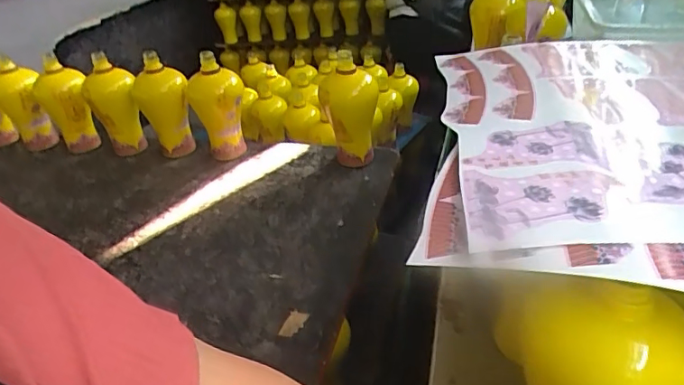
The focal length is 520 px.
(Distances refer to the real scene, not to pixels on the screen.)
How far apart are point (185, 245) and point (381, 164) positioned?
359 millimetres

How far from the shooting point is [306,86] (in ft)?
4.302

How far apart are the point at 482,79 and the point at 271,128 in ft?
2.803

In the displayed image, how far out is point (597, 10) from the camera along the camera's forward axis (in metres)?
1.011

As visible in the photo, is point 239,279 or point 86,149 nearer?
point 239,279

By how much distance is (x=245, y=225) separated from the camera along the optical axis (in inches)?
32.68

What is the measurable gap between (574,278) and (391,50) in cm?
135.4

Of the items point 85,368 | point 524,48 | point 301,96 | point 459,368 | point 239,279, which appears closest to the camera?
point 85,368

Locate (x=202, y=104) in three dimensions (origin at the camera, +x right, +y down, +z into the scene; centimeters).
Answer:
(-24.4, -15.4, 90.7)

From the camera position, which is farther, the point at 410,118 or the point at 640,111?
the point at 410,118

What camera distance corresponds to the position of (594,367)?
1.062ft

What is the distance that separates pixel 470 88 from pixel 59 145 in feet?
2.840

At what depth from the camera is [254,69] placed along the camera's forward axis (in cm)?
139.4

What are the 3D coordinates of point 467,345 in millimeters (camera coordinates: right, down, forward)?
(125, 152, 513)

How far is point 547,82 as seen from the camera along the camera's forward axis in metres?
0.514

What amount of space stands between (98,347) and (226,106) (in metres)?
0.711

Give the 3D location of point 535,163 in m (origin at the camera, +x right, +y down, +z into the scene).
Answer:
(0.150, -0.023, 0.402)

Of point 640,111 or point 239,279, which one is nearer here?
point 640,111

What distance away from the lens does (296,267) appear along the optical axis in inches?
29.59

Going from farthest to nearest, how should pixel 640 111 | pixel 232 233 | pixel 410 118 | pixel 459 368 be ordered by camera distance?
pixel 410 118, pixel 232 233, pixel 459 368, pixel 640 111

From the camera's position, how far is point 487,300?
1.835ft

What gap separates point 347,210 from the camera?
2.782 ft

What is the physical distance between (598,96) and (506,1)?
1.479 feet
